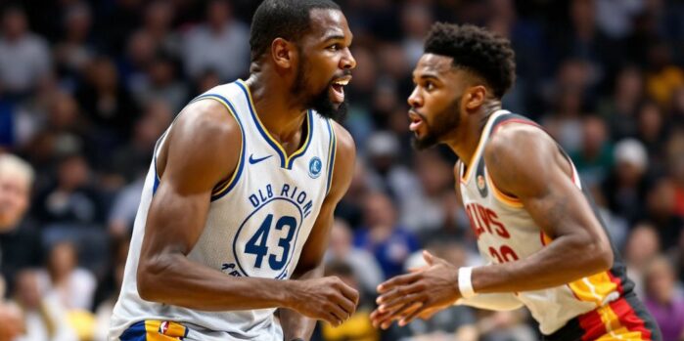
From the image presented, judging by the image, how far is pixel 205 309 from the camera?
7.85 m

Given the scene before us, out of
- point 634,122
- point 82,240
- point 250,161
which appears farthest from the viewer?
point 634,122

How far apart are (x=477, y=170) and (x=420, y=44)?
1402cm

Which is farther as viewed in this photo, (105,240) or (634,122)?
(634,122)

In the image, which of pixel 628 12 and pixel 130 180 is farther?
pixel 628 12

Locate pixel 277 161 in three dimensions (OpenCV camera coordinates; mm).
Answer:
(-286, -39, 8506)

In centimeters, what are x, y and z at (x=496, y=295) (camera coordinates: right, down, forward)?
(79, 64, 985)

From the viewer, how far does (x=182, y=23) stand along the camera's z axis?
24.2 meters

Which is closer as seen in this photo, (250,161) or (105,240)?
(250,161)

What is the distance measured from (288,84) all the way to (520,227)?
53.8 inches

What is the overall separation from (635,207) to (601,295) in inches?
460

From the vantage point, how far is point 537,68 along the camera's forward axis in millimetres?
24053

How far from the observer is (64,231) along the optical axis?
62.1 feet

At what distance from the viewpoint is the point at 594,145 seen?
21.5 meters

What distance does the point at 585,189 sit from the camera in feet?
30.6

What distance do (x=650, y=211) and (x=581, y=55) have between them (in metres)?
4.72

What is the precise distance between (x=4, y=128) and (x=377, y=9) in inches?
217

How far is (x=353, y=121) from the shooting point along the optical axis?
70.7 ft

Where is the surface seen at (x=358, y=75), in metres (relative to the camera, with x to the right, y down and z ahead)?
(0.19, -1.10, 22.23)

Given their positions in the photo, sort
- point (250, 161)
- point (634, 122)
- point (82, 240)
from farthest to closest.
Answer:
point (634, 122) → point (82, 240) → point (250, 161)

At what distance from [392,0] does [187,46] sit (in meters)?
3.05

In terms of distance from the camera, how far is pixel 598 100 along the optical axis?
23768 millimetres

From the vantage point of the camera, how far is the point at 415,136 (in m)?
10.1
